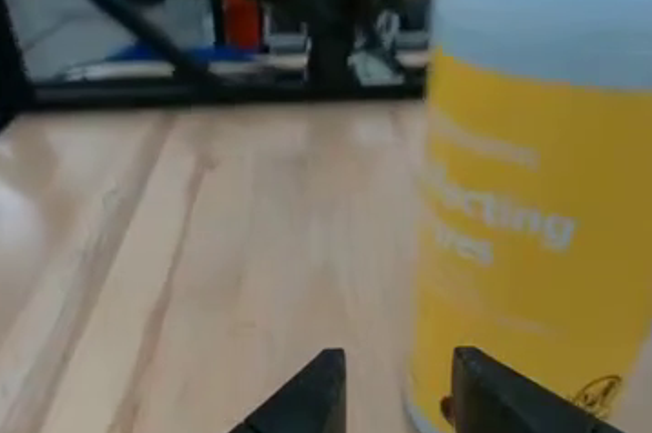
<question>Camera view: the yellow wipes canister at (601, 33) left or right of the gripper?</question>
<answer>Right</answer>
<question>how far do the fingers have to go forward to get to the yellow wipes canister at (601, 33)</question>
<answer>About 0.073 meters</answer>
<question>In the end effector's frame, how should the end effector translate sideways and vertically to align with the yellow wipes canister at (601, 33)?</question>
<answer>Right by 0.059 meters; up by 0.060 meters</answer>
